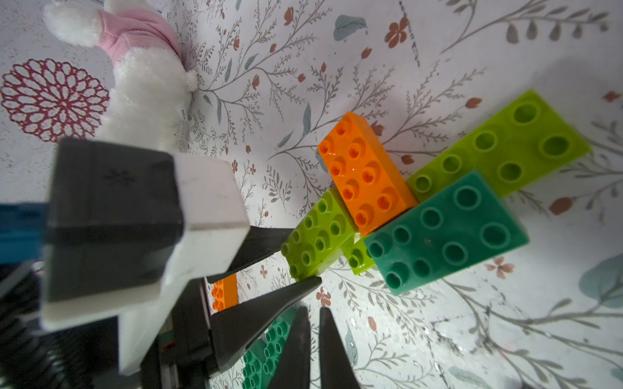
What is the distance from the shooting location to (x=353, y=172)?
0.427ft

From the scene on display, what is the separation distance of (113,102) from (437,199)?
0.408 metres

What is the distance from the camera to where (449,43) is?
0.132 m

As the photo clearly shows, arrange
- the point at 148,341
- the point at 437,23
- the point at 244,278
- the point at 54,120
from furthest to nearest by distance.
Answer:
the point at 54,120, the point at 244,278, the point at 437,23, the point at 148,341

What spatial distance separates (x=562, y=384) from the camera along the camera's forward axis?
0.344 feet

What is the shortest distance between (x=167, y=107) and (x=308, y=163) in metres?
0.290

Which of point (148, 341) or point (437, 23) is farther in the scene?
point (437, 23)

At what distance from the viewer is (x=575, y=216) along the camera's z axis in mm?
100

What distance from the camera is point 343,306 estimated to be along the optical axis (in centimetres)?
19.1

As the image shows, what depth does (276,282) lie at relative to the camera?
254 millimetres

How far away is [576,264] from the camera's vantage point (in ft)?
0.330

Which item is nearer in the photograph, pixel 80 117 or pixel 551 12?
pixel 551 12

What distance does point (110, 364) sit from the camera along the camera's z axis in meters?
0.102

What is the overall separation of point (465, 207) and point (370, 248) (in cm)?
4.7

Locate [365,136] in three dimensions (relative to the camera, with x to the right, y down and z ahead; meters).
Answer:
(0.030, -0.030, 0.126)

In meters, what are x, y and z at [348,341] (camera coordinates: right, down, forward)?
(0.031, 0.114, 0.189)

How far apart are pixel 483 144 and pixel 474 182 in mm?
24

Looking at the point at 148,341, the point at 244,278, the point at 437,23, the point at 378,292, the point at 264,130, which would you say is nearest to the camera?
the point at 148,341

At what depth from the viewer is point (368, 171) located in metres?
0.124

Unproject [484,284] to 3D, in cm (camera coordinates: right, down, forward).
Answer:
(9.5, 4.6, 12.4)

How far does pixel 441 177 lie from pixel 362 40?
11.9cm

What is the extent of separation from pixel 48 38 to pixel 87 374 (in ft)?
2.344
